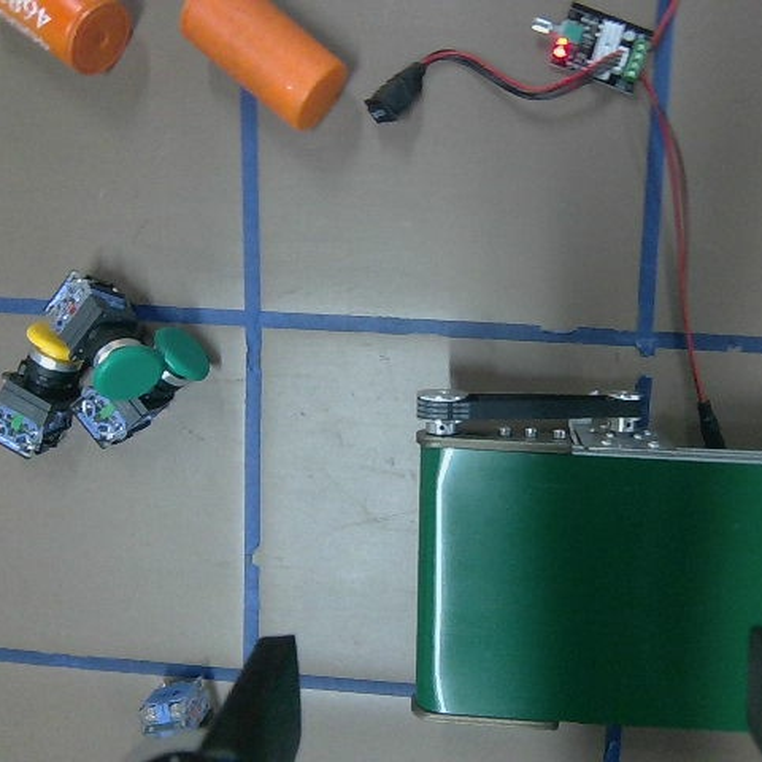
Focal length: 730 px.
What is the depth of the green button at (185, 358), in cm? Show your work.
Real size ~ 3.6 cm
Edges: (167, 328), (198, 379)
Size in the image = sqrt((198 - 167)**2 + (379 - 328)**2) = 60 px
Distance = focal length * real size / size in the image = 730 * 3.6 / 60 = 43.8 cm
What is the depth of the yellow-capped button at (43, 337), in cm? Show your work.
Real size ~ 3.2 cm
Edges: (30, 324), (67, 361)
Size in the image = sqrt((67 - 30)**2 + (361 - 324)**2) = 52 px
Distance = focal length * real size / size in the image = 730 * 3.2 / 52 = 44.9 cm
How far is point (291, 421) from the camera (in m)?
0.47
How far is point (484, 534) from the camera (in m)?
0.39
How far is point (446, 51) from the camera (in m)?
0.42
